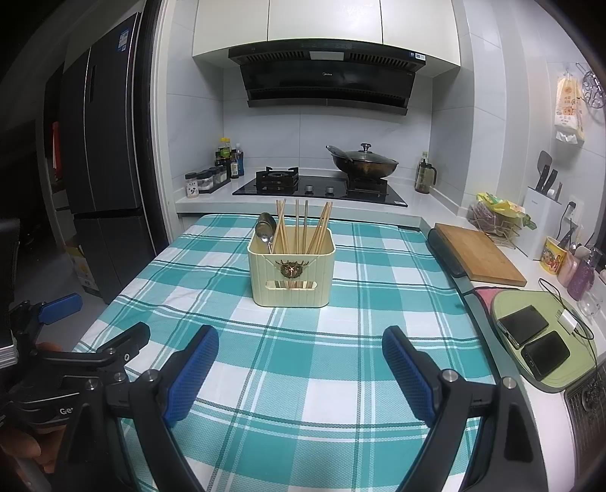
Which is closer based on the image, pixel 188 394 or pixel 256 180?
pixel 188 394

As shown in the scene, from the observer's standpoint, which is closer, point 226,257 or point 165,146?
point 226,257

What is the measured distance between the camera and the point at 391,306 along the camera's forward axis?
474 millimetres

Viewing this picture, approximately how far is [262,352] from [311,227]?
0.286 metres

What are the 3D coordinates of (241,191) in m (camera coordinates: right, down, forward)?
(-0.255, -0.314, 0.983)

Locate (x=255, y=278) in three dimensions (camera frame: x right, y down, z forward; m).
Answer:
(-0.083, 0.031, 0.442)

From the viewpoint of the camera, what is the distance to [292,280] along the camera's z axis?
0.436m

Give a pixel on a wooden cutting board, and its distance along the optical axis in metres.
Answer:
(479, 253), 0.518 metres

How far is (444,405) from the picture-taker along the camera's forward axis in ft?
0.201

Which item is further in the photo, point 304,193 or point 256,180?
point 256,180

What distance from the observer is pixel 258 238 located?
48.9cm

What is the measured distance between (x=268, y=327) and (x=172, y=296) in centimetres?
25.0

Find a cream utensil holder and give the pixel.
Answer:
[291,271]

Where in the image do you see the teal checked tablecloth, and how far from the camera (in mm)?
(341, 302), 488 mm

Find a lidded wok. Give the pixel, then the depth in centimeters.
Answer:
(361, 161), 90.2 centimeters

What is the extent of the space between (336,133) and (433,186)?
63.5 cm

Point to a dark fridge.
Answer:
(102, 151)

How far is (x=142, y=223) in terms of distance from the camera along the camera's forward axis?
3.037 ft

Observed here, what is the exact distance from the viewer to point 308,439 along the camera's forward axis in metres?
0.247

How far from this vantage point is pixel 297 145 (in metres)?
1.276

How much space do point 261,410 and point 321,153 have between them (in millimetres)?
1335

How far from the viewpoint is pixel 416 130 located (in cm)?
110.0
